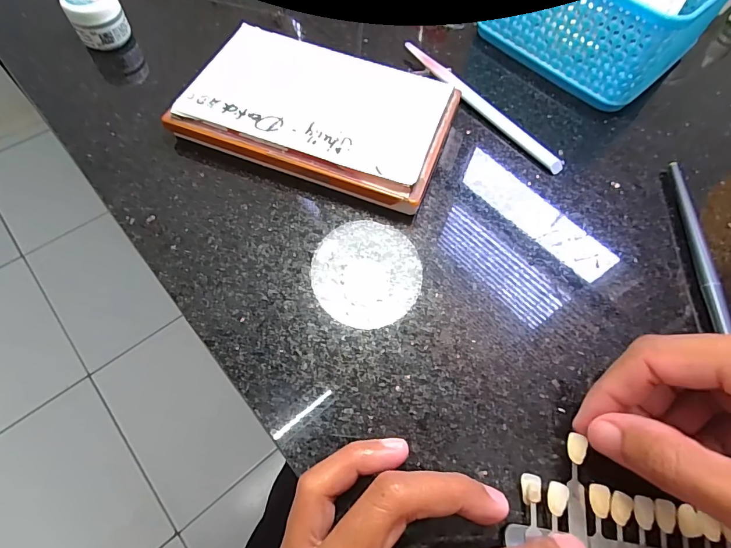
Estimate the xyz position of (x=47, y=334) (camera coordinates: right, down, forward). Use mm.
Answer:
(-843, 161, 1062)

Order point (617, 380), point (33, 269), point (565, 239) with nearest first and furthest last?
1. point (617, 380)
2. point (565, 239)
3. point (33, 269)

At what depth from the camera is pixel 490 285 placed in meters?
0.209

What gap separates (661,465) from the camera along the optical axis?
0.445 ft

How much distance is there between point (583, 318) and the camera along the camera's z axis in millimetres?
203

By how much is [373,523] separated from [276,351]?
0.274ft

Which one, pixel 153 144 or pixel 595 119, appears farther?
pixel 595 119

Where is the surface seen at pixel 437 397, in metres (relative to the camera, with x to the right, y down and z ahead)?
(0.033, 0.056, 0.181)

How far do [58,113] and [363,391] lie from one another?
24.7 cm

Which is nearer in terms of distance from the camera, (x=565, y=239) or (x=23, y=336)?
(x=565, y=239)

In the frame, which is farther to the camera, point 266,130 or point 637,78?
point 637,78

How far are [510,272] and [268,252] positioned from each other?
128 millimetres

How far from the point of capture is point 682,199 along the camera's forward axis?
23.5 centimetres

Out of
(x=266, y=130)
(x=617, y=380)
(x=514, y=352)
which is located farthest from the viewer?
(x=266, y=130)

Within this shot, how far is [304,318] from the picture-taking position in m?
0.195

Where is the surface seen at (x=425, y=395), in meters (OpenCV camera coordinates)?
(0.027, 0.055, 0.181)

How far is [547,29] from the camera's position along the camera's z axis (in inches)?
10.55

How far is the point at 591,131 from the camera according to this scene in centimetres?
26.6

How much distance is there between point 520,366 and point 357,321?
80 millimetres

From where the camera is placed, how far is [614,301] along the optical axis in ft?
0.680

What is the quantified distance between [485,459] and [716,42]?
0.455m

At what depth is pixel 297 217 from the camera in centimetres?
22.2
